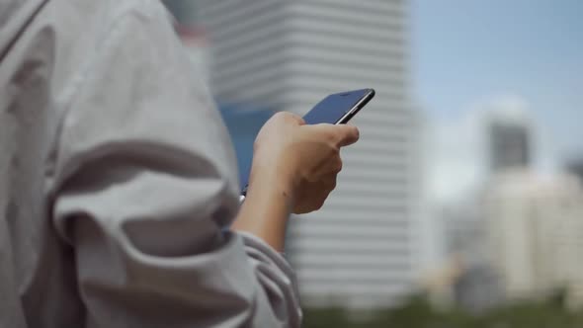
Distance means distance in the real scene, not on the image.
- direct distance the spot at pixel (162, 222)–the spot at pixel (67, 217): 0.071 meters.
- nearest to cam (the spot at pixel (67, 217)|the smartphone at (335, 111)): The spot at pixel (67, 217).
- the spot at pixel (162, 222) depth value: 0.928 meters.
- measured depth of the spot at pixel (85, 159): 0.945 meters.
- viewer distance to the spot at pixel (171, 68): 0.974 meters.
